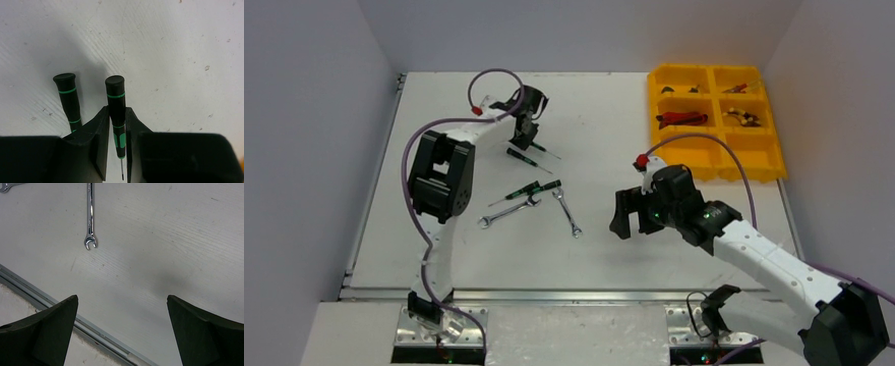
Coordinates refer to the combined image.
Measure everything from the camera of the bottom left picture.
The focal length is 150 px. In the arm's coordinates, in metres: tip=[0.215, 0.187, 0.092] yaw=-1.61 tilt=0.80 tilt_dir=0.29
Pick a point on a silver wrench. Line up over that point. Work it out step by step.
Silver wrench: pixel (90, 217)
Spot straight below the gripper: (142, 283)
Offset right in the picture ~ -0.090 m
Offset up in the picture ~ 0.113 m
Picture right, in the arm's axes = (cos(yaw), sin(yaw)) = (cos(-1.61), sin(-1.61)) = (-0.039, -0.999)
Picture up, in the arm's axes = (-sin(yaw), cos(yaw)) = (0.999, -0.039)
Move = offset right * picture right + offset up * picture up = -0.090 * (-0.039, -0.999) + 0.113 * (0.999, -0.039) = (0.116, 0.086) m
Goal = tip + move = (0.215, 0.187) + (0.116, 0.086) = (0.331, 0.273) m
Distance to move = sqrt(0.116**2 + 0.086**2) = 0.144 m
Lined up before the move (within 0.02 m)? 0.144 >= 0.02, so no
